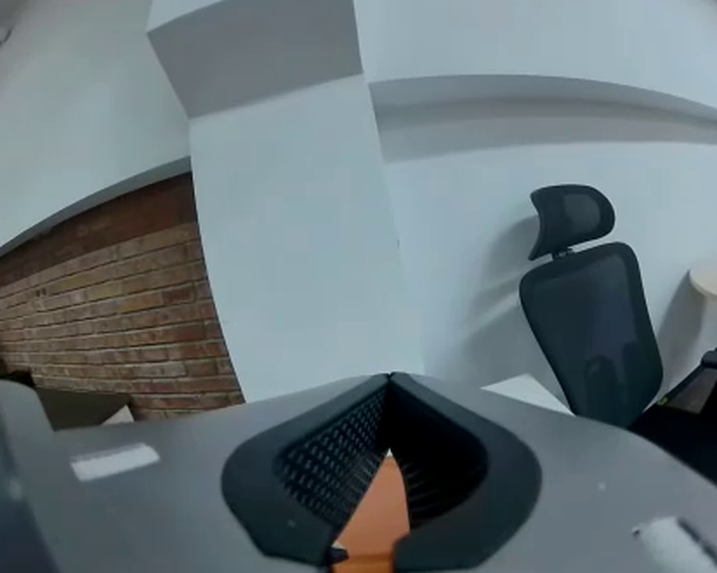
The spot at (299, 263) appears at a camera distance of 20.6 in.
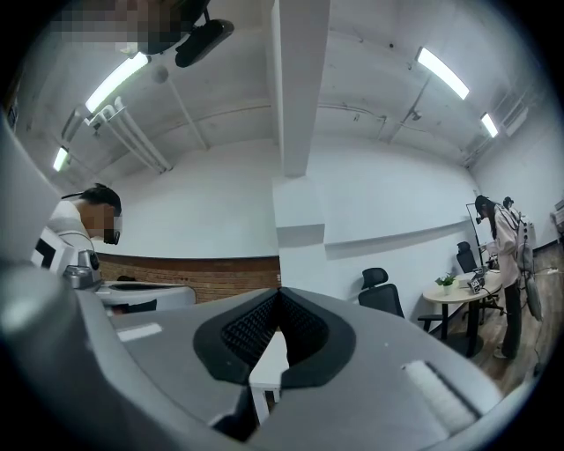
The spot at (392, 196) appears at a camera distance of 53.0 in.
